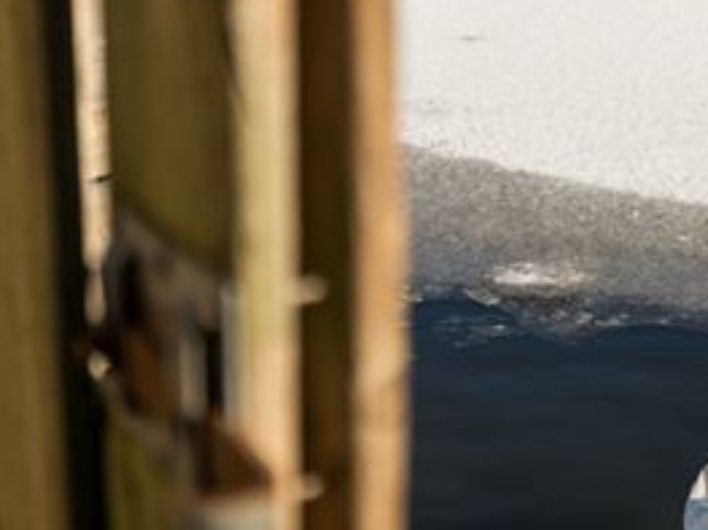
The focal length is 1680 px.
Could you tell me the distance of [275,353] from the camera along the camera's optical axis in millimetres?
955

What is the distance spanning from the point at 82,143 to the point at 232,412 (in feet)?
1.41

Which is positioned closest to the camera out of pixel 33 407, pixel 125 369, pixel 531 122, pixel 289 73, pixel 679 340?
pixel 289 73

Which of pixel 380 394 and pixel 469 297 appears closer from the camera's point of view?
pixel 380 394

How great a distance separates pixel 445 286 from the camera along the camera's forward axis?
856 centimetres

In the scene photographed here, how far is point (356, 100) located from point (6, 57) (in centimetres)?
46

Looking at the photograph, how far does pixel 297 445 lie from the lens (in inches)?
40.4

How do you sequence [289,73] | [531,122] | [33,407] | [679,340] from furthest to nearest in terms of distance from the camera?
[531,122], [679,340], [33,407], [289,73]

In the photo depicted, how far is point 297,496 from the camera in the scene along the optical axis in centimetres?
97

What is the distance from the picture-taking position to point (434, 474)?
6805 mm

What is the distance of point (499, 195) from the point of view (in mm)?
9948

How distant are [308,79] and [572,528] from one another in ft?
18.7

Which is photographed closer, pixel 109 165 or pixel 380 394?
pixel 380 394

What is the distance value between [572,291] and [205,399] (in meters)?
7.53

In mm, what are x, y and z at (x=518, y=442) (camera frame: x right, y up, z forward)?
(686, -742, 7002)

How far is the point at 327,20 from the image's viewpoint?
3.11ft

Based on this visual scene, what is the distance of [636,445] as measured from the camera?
7012mm

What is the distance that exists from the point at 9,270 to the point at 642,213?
842 cm

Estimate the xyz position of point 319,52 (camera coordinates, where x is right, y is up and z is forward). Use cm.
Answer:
(-2, 12, 96)

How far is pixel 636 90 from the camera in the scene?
1235 cm

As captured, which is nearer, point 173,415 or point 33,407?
point 173,415

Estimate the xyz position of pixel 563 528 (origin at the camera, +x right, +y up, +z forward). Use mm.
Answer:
(812, -1020, 6482)

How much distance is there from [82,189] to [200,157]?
368 mm
